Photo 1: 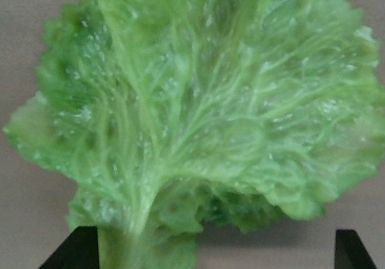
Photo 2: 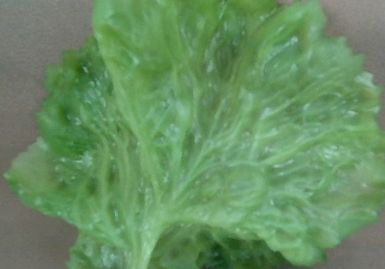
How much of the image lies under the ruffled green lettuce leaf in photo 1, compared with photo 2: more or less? more
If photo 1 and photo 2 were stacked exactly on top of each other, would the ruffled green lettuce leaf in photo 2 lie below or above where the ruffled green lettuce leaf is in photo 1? below
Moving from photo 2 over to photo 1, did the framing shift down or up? down
